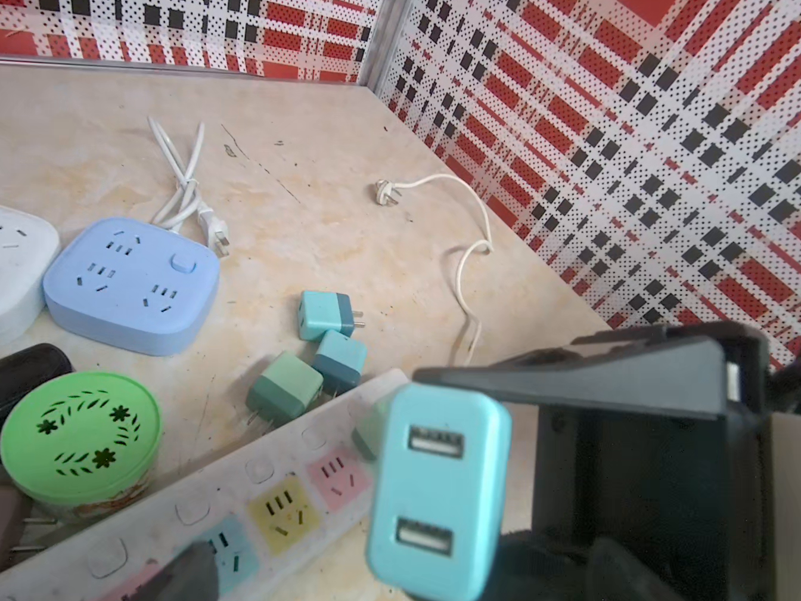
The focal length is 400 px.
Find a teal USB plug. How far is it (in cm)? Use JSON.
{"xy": [442, 468], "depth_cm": 8.8}
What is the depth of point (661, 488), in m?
0.12
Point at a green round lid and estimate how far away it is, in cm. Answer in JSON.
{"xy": [80, 433], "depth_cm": 21.0}
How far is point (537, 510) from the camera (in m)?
0.16
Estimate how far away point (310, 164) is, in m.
0.54
